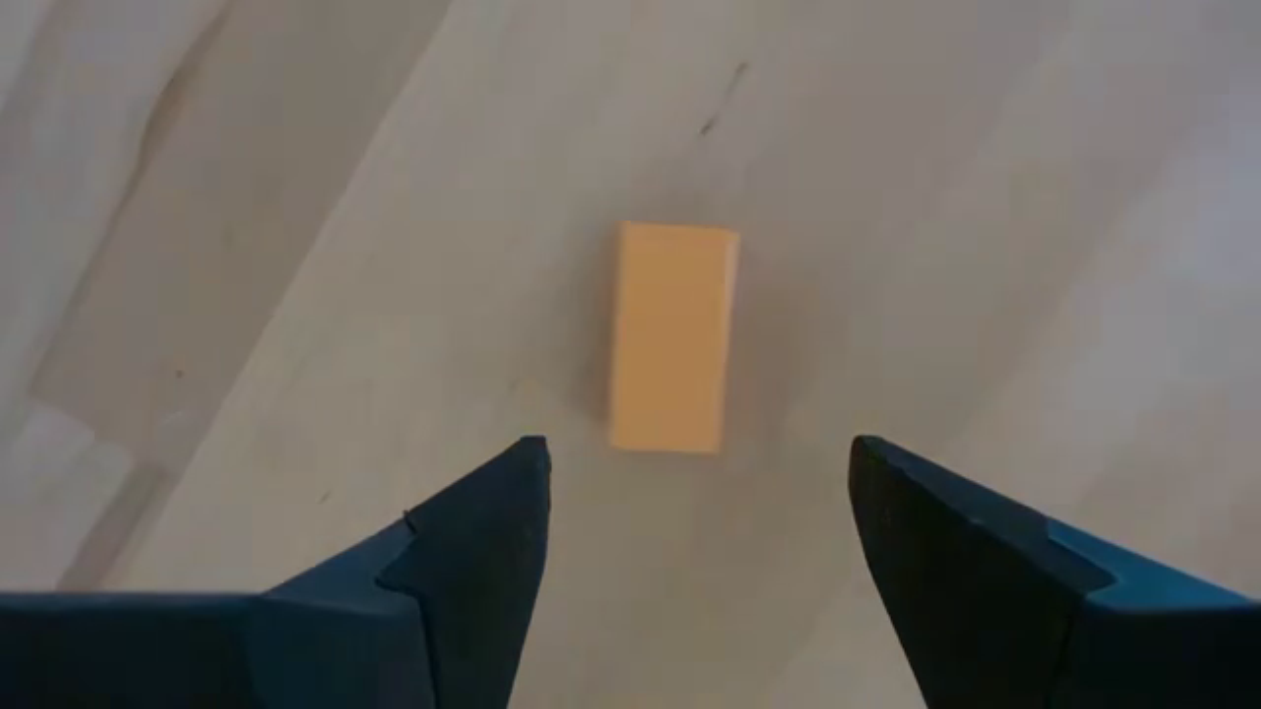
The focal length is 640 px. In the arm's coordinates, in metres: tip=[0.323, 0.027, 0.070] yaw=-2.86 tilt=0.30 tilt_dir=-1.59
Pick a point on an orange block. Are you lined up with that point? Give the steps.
Orange block: pixel (672, 337)
Where the gripper would land: (652, 416)
Error right in the image ≈ 0.005 m
Error up in the image ≈ 0.021 m
Image right, in the arm's axes = (cos(yaw), sin(yaw)) = (cos(-2.86), sin(-2.86)) = (-0.961, -0.278)
Image up, in the arm's axes = (-sin(yaw), cos(yaw)) = (0.278, -0.961)
Move = error right × image right + error up × image up = 0.005 × (-0.961, -0.278) + 0.021 × (0.278, -0.961) = (0.001, -0.022) m
Target = tip + move = (0.323, 0.027) + (0.001, -0.022) = (0.324, 0.005) m
Length of the move = √(0.001² + (-0.022)²) = 0.022 m
Lined up (within 0.02 m)? 0.022 ≥ 0.02, so no
